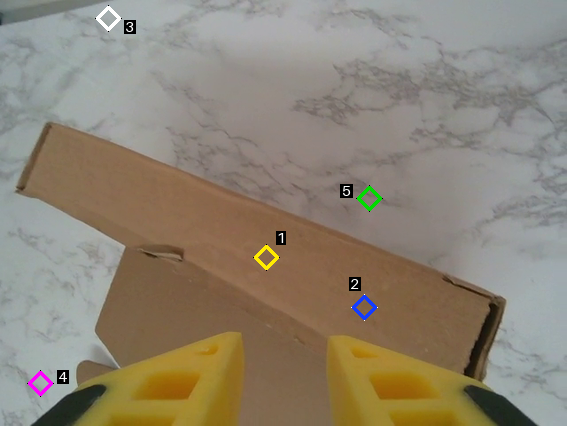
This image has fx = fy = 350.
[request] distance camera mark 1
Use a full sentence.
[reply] Looking through the camera, mark 1 is about 0.165 m away.
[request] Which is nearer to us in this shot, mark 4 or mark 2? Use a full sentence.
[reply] In this photo, of mark 4 and mark 2, the one closer to the camera is mark 2.
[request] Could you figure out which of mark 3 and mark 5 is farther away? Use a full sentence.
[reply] Looking at mark 3 and mark 5, the one further back is mark 3.
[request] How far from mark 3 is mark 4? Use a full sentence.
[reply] The direct distance between mark 4 and mark 3 works out to 0.476 m.
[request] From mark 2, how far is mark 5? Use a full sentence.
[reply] The distance from mark 2 to mark 5 is 0.171 m.
